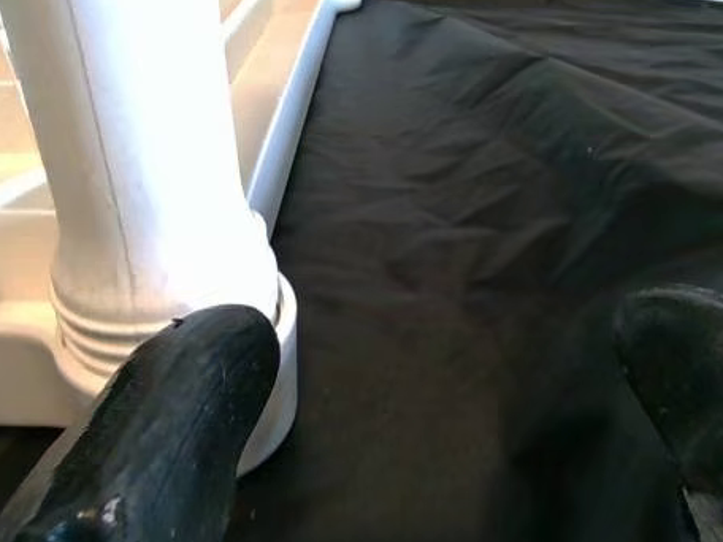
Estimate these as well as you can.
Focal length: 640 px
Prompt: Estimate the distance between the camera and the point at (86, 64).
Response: 9.9 cm.

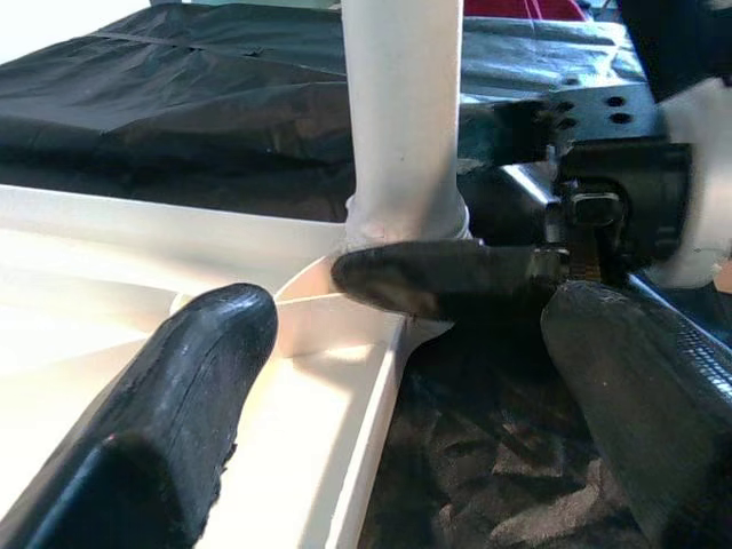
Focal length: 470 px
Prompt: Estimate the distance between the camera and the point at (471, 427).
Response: 16.9 cm.

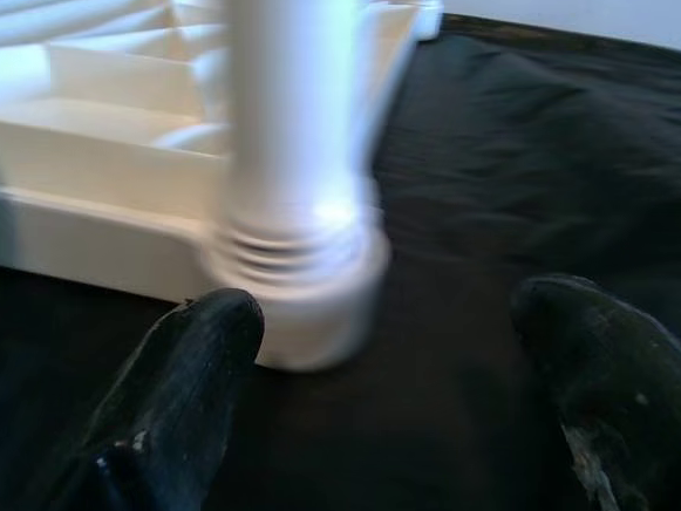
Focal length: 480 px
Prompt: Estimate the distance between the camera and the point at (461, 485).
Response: 12.1 cm.

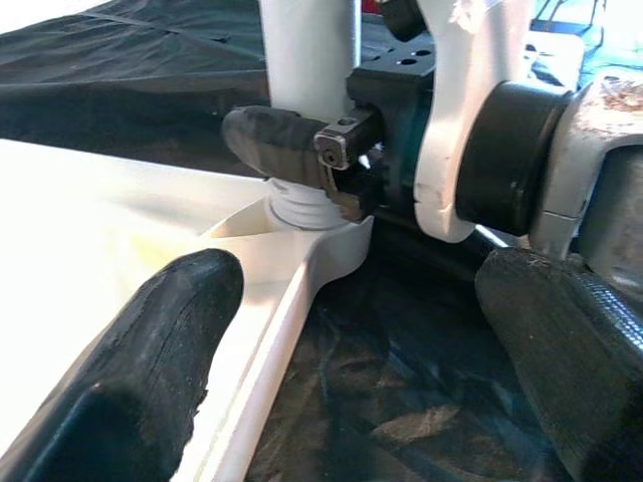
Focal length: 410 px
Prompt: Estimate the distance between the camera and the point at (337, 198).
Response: 14.7 cm.

